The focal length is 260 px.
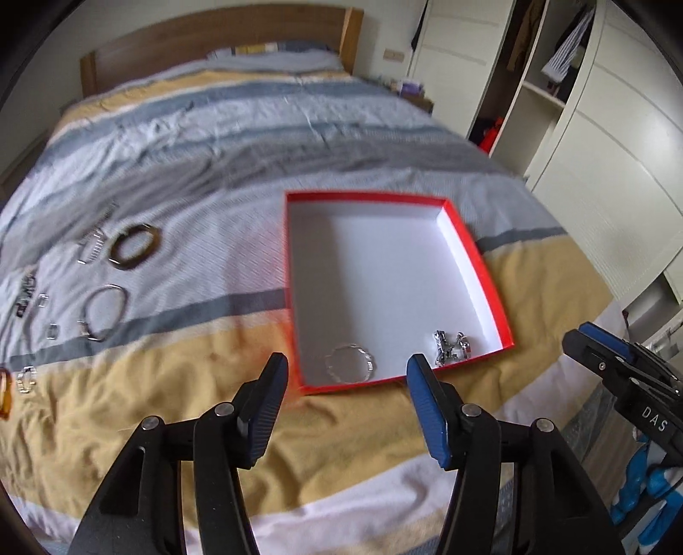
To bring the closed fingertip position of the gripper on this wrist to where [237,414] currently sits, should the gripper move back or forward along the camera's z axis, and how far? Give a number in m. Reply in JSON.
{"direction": "back", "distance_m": 0.060}

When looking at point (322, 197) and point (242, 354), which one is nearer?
point (242, 354)

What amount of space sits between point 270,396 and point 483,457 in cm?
7.1

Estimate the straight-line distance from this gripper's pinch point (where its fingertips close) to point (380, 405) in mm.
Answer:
91

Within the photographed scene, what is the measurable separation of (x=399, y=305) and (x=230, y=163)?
0.349m

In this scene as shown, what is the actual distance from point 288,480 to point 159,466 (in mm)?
141

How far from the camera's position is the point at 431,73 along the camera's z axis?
127.7 centimetres

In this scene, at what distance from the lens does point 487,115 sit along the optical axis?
1.168 meters

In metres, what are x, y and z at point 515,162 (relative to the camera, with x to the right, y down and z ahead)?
(1.085, -0.826, 1.294)

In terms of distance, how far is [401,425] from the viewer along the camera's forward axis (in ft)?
0.610

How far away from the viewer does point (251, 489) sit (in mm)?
140

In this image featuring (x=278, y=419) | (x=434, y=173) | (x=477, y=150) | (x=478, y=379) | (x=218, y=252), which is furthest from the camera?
(x=477, y=150)

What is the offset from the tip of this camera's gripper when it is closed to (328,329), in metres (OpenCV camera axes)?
(-0.017, -0.001, 0.101)

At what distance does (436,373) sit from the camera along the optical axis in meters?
0.215

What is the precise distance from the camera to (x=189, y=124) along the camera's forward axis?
0.481 metres

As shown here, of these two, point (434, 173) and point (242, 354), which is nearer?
point (242, 354)

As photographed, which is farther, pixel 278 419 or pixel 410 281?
pixel 410 281

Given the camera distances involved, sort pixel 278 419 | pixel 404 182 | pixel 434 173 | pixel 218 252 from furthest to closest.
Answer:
pixel 434 173 > pixel 404 182 > pixel 218 252 > pixel 278 419

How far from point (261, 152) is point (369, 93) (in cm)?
69.0

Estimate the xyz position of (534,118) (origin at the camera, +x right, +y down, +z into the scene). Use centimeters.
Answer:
(111.5, -103.1, 100.8)

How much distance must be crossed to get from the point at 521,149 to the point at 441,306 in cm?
164.2

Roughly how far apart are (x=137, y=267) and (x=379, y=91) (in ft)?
3.481

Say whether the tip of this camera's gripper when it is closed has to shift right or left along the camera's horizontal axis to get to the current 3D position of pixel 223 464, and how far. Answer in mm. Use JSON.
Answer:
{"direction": "left", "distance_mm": 30}

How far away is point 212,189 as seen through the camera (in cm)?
31.9

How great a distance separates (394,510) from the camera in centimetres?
13.7

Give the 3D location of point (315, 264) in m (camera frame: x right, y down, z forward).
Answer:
(-0.032, -0.027, 0.267)

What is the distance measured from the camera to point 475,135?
128.3 cm
